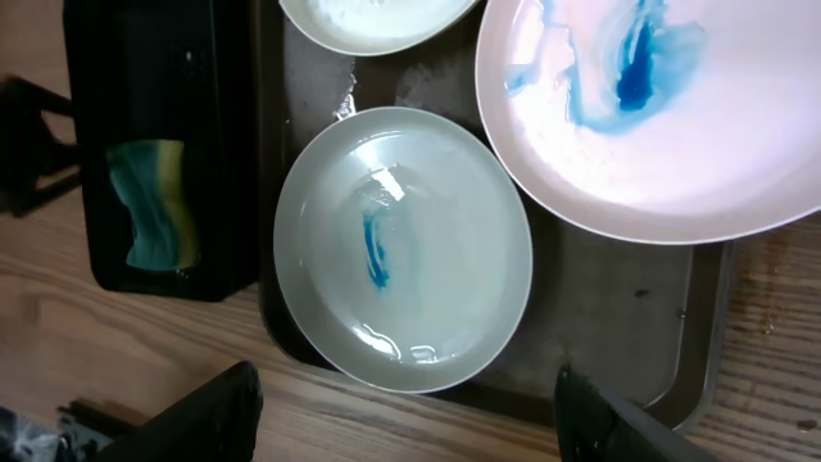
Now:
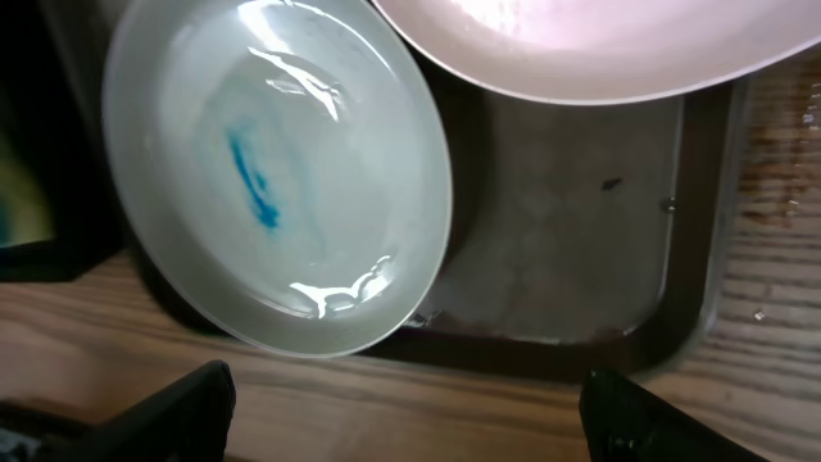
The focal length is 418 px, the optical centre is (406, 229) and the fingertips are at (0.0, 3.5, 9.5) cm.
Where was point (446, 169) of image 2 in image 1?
[530, 263]
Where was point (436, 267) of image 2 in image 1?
[510, 334]
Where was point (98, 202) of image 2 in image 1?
[250, 245]
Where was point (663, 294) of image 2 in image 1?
[676, 379]
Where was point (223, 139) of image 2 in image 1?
[360, 217]
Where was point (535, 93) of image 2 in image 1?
[596, 228]
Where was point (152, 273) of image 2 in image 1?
[274, 307]
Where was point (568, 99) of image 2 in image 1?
[615, 235]
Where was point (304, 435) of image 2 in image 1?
out of view
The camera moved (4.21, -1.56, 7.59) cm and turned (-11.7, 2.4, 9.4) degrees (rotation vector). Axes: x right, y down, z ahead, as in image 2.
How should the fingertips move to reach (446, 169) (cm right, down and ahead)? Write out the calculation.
Same point in image 1: (530, 263)
Lens distortion: small
Without the rotation = (530, 263) rotated by (11.7, -2.4, -9.4) degrees = (509, 158)
Parallax in x = 509 − 446 = 63 px
Pixels from centre = 509 − 406 = 103 px
Depth = (focal length × move right − pixels from centre × move ahead) ÷ parallax = (418 × 4.21 − 103 × 7.59) ÷ 63 = (1759.78 − 781.77) ÷ 63 = 978.01 ÷ 63 = 15.5 cm
Right of the camera = (x − centre x) × depth ÷ focal length = (446 − 406) × 15.5 ÷ 418 = 1.5 cm
Down from the camera = (y − centre y) × depth ÷ focal length = (169 − 229) × 15.5 ÷ 418 = -2.2 cm
From the fingertips = (right, down, depth) − fingertips = (1.5, -2.2, 15.5) − (0.0, 3.5, 9.5) = (1.5, -5.7, 6.0) cm
Would closing now pinch that exact spot? no
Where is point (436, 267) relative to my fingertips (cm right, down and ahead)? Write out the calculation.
Same point in image 1: (510, 334)
Lens distortion: small
Without the rotation = (510, 334) rotated by (11.7, -2.4, -9.4) degrees = (498, 230)
Parallax in x = 498 − 436 = 62 px
Pixels from centre = 498 − 406 = 92 px
Depth = (focal length × move right − pixels from centre × move ahead) ÷ parallax = (418 × 4.21 − 92 × 7.59) ÷ 62 = (1759.78 − 698.28) ÷ 62 = 1061.5 ÷ 62 = 17.1 cm
Right of the camera = (x − centre x) × depth ÷ focal length = (436 − 406) × 17.1 ÷ 418 = 1.2 cm
Down from the camera = (y − centre y) × depth ÷ focal length = (267 − 229) × 17.1 ÷ 418 = 1.6 cm
From the fingertips = (right, down, depth) − fingertips = (1.2, 1.6, 17.1) − (0.0, 3.5, 9.5) = (1.2, -1.9, 7.6) cm
Would closing now pinch that exact spot? no
